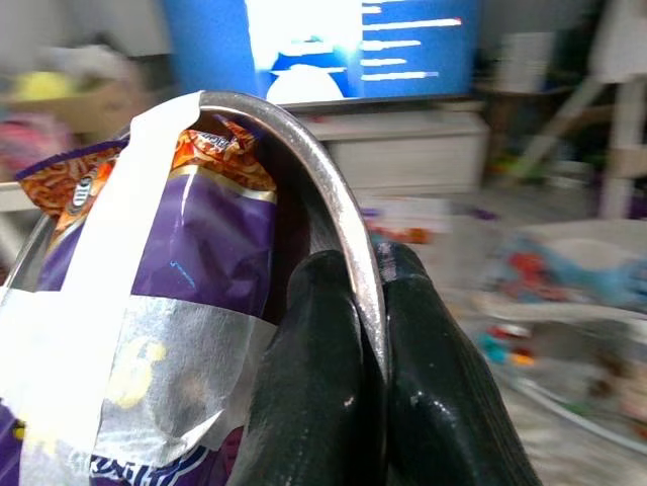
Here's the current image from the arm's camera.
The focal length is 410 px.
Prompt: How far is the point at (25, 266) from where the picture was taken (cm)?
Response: Roughly 16.5 centimeters from the viewpoint.

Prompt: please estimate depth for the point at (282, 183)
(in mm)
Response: Around 119 millimeters.

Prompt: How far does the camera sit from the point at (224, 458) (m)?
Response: It's about 0.096 meters away.

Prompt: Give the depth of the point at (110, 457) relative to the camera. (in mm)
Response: It's 89 millimeters away.

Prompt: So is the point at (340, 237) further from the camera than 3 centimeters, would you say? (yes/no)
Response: Yes

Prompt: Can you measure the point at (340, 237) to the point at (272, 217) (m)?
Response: Best guess: 0.037 meters.

